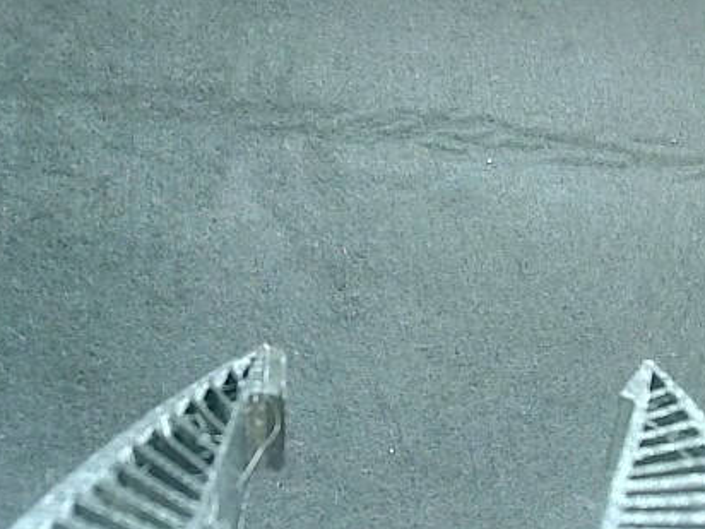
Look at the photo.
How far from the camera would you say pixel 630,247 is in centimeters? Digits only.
28.2
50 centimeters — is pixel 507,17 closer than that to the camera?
Yes
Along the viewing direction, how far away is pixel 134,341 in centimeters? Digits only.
20.0
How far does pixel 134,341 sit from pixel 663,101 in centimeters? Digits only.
23.4
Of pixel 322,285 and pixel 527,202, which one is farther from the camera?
pixel 527,202
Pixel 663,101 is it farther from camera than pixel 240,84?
Yes
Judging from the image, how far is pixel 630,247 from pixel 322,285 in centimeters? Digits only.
12.3
